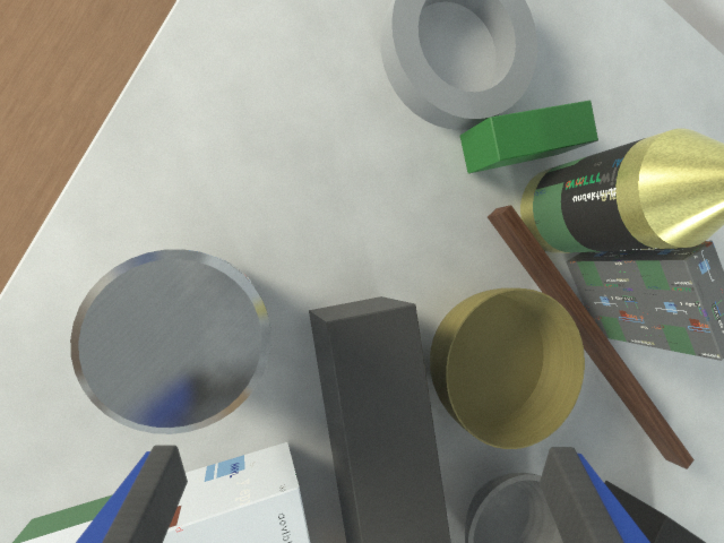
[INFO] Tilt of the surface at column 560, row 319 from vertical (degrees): 3
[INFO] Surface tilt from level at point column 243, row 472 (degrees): 90
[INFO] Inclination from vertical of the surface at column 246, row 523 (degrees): 90
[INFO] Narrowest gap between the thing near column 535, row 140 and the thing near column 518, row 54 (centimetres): 0.4
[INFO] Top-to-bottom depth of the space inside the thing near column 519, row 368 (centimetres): 3.6
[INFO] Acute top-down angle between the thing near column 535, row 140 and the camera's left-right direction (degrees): 14
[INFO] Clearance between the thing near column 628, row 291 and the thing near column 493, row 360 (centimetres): 4.3
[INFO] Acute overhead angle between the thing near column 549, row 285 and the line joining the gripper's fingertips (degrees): 49
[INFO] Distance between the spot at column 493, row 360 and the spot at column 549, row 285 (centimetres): 7.2
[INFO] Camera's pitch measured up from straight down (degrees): 16
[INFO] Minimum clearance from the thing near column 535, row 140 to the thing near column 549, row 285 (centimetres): 3.0
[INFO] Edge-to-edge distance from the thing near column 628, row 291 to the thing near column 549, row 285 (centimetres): 0.5
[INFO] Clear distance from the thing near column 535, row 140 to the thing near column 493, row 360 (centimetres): 8.6
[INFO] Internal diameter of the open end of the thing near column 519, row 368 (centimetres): 10.8
